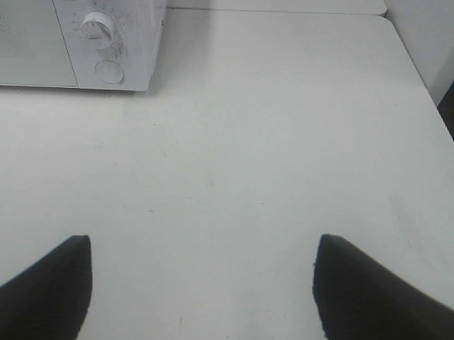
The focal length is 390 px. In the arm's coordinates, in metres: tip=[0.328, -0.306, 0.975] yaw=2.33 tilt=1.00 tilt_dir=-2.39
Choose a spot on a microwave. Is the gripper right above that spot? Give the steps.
Microwave: at (68, 39)
Going straight down, the gripper lands: below the picture
Error right in the picture ≈ -0.152 m
Error up in the picture ≈ 0.348 m
Picture right, in the arm's axes = (cos(yaw), sin(yaw)) = (cos(2.33), sin(2.33)) = (-0.688, 0.725)
Picture up, in the arm's axes = (-sin(yaw), cos(yaw)) = (-0.725, -0.688)
Move = error right × picture right + error up × picture up = -0.152 × (-0.688, 0.725) + 0.348 × (-0.725, -0.688) = (-0.148, -0.350) m
Target = tip + move = (0.328, -0.306) + (-0.148, -0.350) = (0.180, -0.656) m
Length of the move = √((-0.148)² + (-0.350)²) = 0.380 m
Lined up (within 0.02 m)? 0.380 ≥ 0.02, so no
